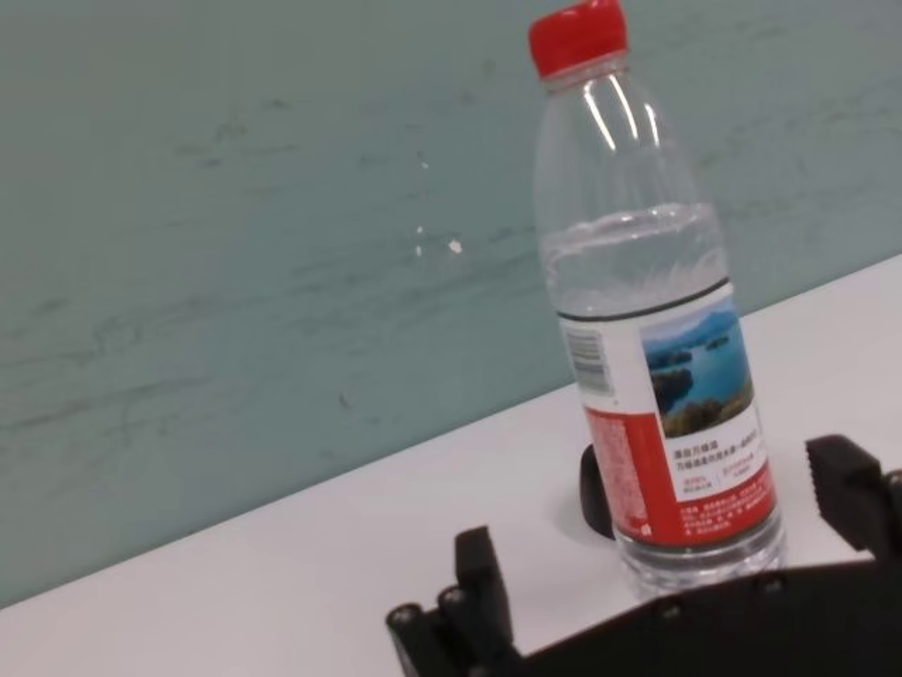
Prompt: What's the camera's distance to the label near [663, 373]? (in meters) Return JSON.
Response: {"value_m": 0.287}

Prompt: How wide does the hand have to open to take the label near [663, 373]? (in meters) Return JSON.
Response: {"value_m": 0.058}

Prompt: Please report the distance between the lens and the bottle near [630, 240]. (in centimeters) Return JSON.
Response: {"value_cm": 27.9}

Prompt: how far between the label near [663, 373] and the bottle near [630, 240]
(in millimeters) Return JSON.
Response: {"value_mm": 46}

